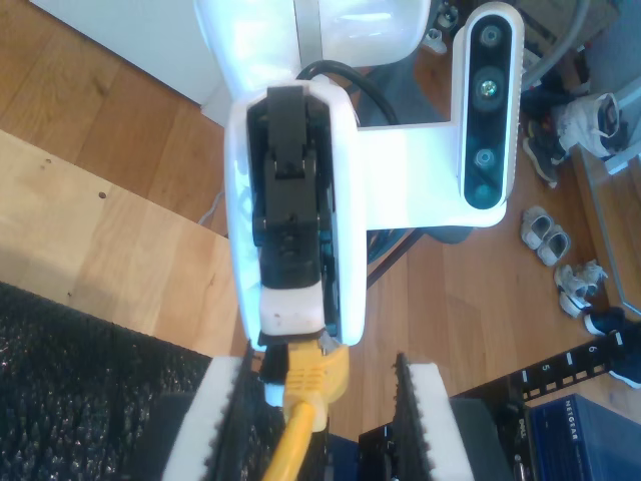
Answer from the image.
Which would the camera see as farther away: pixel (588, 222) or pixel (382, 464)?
Pixel (588, 222) is further away.
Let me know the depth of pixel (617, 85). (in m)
It's about 3.43 m away.
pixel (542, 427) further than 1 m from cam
no
